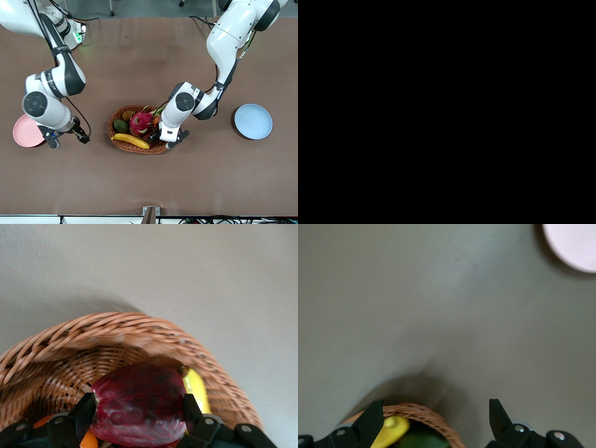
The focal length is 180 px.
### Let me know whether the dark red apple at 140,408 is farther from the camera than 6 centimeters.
yes

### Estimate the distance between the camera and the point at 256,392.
29.4 centimeters

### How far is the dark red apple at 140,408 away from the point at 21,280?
16.2 centimeters

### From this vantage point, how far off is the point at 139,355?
19.8 centimeters

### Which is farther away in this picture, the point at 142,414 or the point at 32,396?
the point at 32,396

